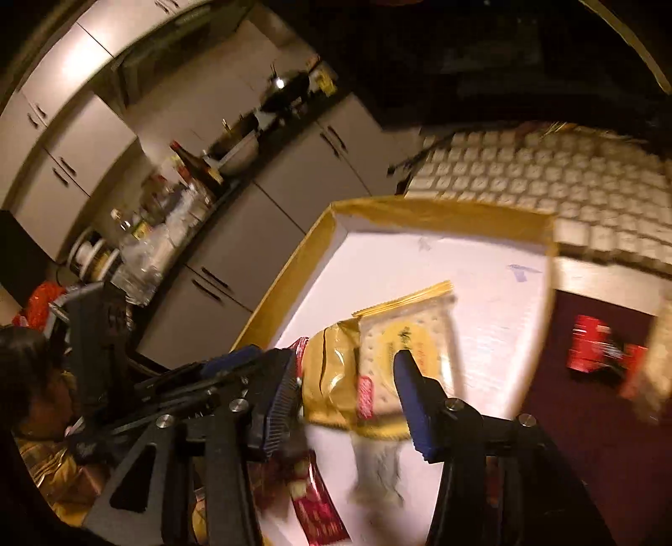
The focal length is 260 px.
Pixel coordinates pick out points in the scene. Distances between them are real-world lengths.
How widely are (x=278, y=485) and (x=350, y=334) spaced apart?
5.39 inches

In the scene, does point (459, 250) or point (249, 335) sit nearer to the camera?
point (459, 250)

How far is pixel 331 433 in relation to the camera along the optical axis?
0.586 feet

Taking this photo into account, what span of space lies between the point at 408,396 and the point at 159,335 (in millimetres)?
959

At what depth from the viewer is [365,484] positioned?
0.141m

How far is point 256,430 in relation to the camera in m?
0.066

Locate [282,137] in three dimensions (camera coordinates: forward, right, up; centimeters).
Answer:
(85.5, -22.7, 57.6)

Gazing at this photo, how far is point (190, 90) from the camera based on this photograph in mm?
904

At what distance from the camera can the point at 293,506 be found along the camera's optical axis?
0.147m

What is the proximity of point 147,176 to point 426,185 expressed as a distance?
133.4cm

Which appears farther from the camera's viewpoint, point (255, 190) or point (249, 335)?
point (255, 190)

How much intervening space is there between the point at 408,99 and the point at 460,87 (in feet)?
0.232

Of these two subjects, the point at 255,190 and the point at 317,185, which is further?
the point at 317,185

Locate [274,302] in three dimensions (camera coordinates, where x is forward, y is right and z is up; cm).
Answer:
(25.9, -6.9, -1.4)

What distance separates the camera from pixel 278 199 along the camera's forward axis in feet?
3.012

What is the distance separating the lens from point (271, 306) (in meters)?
0.258

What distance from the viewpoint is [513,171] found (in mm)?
176

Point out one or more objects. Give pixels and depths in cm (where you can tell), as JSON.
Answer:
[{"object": "gold packet", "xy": [332, 374], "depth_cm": 17.1}, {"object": "red packet", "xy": [597, 351]}, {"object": "cracker packet", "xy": [403, 340], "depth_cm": 16.8}, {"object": "white keyboard", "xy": [546, 177], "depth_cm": 15.3}]
